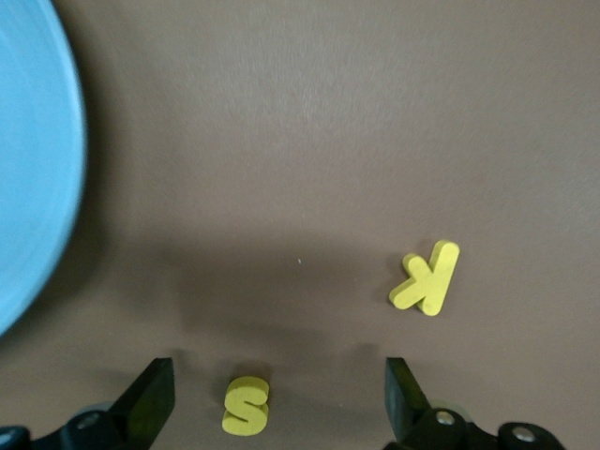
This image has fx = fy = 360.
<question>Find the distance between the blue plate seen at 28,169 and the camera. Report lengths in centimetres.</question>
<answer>13.7 centimetres</answer>
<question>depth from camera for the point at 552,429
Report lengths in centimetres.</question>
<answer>17.6 centimetres</answer>
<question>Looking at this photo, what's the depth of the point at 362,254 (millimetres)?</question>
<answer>158 millimetres</answer>
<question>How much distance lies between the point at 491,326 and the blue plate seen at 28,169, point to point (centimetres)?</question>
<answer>20.5 centimetres</answer>
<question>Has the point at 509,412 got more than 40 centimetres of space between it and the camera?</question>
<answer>No</answer>
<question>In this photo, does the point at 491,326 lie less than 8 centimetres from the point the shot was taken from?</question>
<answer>No</answer>
